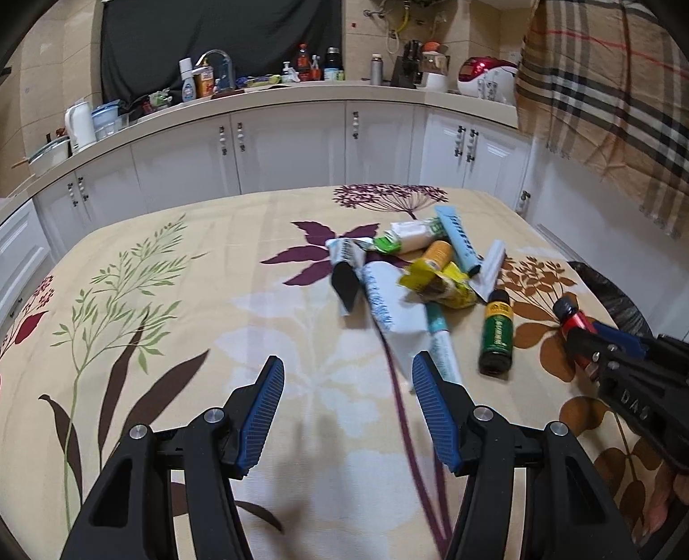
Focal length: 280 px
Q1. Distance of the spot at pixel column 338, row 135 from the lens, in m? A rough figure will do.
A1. Approx. 0.98 metres.

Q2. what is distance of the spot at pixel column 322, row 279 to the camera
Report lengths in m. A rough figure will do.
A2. Approx. 0.23 metres.

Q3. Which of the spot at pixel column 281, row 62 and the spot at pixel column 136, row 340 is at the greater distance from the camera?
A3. The spot at pixel column 281, row 62.

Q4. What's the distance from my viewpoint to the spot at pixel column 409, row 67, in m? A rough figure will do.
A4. Approx. 1.09 metres.

